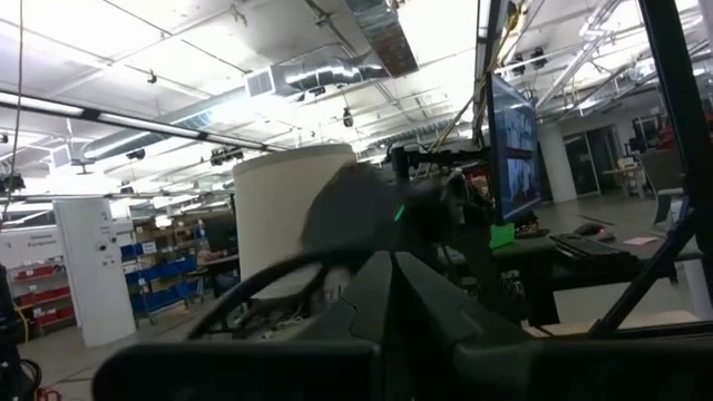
How far does the point at (67, 307) lie from the point of view of this shot? [m] A rough figure will do.
4.6

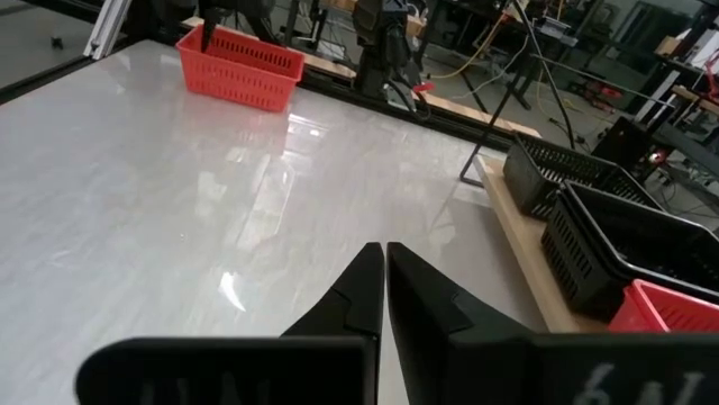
How far does the point at (173, 69) lie from the point of view of this shot? [m] A rough figure will do.
0.5

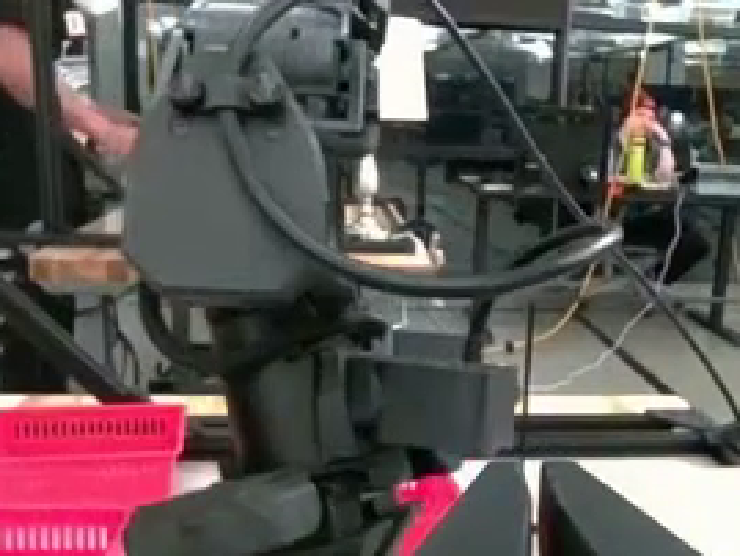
How far does the point at (138, 425) lie from the point of view of this shot? [m] A rough figure will do.
0.7

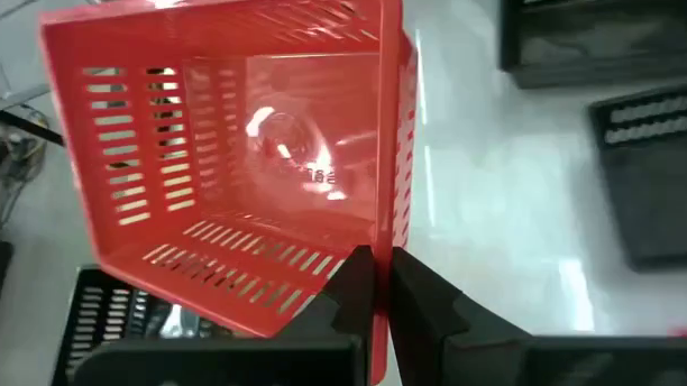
How far does the point at (454, 138) lie from the point of view of this shot? [m] A rough figure will do.
0.3

